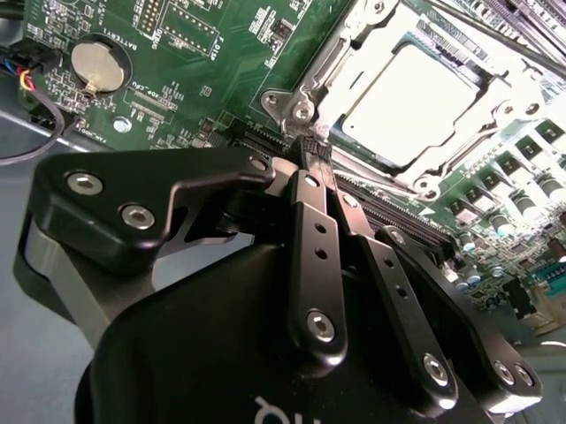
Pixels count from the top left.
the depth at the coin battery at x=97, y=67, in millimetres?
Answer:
about 136 mm
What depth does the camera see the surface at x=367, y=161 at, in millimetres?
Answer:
about 166 mm
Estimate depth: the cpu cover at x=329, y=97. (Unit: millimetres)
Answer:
about 139 mm
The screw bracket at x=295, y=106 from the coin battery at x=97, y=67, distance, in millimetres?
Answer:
about 80 mm
